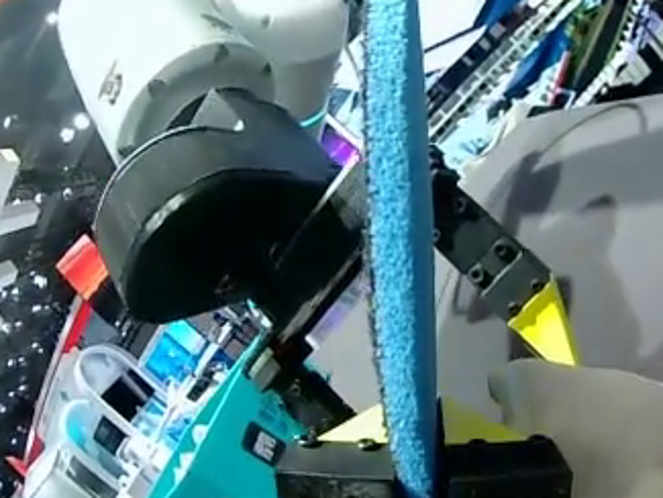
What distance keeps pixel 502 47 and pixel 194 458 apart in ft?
7.898

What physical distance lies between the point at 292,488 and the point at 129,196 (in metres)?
0.090

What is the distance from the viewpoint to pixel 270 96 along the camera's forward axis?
0.224m

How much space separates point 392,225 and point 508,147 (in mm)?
809

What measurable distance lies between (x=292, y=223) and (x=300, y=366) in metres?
0.072

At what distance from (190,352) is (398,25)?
6.451m

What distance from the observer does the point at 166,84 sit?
17.7 centimetres

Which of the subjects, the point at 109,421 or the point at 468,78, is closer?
the point at 468,78

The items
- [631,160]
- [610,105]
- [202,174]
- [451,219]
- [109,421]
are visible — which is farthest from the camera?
[109,421]

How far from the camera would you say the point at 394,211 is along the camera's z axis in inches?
2.41

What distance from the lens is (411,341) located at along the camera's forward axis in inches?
2.61

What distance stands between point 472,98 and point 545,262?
2.068 metres

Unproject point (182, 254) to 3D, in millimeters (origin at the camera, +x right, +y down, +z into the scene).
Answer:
(-46, 2, 128)

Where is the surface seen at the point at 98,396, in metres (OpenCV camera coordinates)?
(-3.110, 1.832, 4.766)

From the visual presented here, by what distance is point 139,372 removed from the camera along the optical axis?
5.512m

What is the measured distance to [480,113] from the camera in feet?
6.887

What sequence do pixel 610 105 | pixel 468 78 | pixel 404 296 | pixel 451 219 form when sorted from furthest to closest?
pixel 468 78 → pixel 610 105 → pixel 451 219 → pixel 404 296

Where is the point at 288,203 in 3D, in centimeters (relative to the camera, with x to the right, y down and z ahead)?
(-1.5, -1.6, 14.8)

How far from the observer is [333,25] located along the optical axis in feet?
0.922

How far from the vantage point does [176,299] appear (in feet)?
0.467

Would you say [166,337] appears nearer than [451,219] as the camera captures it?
No

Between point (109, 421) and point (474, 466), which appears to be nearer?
point (474, 466)

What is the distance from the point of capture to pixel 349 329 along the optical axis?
0.838m
